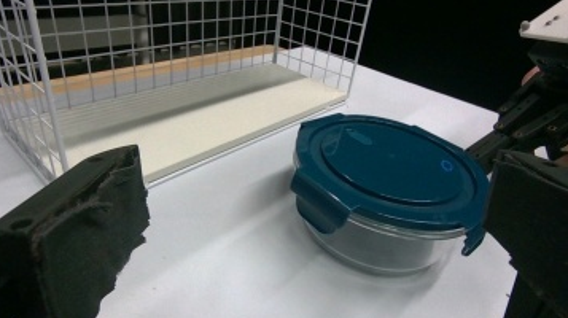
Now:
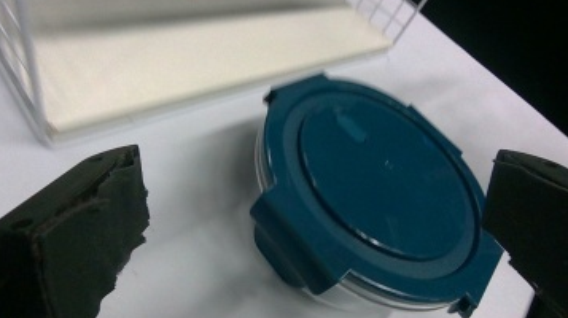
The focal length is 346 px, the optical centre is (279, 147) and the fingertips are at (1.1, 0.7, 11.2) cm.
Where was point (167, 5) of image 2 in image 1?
[156, 109]
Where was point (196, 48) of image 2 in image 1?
[183, 130]
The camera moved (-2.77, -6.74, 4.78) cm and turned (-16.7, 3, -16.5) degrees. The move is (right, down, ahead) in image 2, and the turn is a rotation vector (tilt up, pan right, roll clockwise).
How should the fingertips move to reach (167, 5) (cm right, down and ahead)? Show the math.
In image 1: (156, 109)
Lens distortion: small
Corrected for the turn = (156, 109) rotated by (16.7, -3, 16.5) degrees = (156, -42)
Disparity in y = -42 − 5 = -47 px
Pixels from centre = -42 − 147 = -189 px
Depth = (focal length × move down − pixels from centre × move ahead) / disparity = (346 × (-6.74) − (-189) × 4.78) / (-47) = (-2332.04 − (-903.42)) / (-47) = -1428.62 / (-47) = 30.4 cm
Right of the camera = (x − centre x) × depth / focal length = (167 − 279) × 30.4 / 346 = -9.8 cm
Down from the camera = (y − centre y) × depth / focal length = (5 − 147) × 30.4 / 346 = -12.5 cm
Offset = (right, down, depth) − fingertips = (-9.8, -12.5, 30.4) − (1.1, 0.7, 11.2) = (-10.9, -13.2, 19.2) cm
If I closed now, would that point be between the fingertips? no
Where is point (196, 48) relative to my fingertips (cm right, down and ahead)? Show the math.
In image 1: (183, 130)
Lens distortion: small
Corrected for the turn = (183, 130) rotated by (16.7, -3, 16.5) degrees = (181, -8)
Disparity in y = -8 − 48 = -56 px
Pixels from centre = -8 − 147 = -155 px
Depth = (focal length × move down − pixels from centre × move ahead) / disparity = (346 × (-6.74) − (-155) × 4.78) / (-56) = (-2332.04 − (-740.9)) / (-56) = -1591.14 / (-56) = 28.4 cm
Right of the camera = (x − centre x) × depth / focal length = (196 − 279) × 28.4 / 346 = -6.8 cm
Down from the camera = (y − centre y) × depth / focal length = (48 − 147) × 28.4 / 346 = -8.1 cm
Offset = (right, down, depth) − fingertips = (-6.8, -8.1, 28.4) − (1.1, 0.7, 11.2) = (-7.9, -8.8, 17.2) cm
If I closed now, would that point be between the fingertips? no
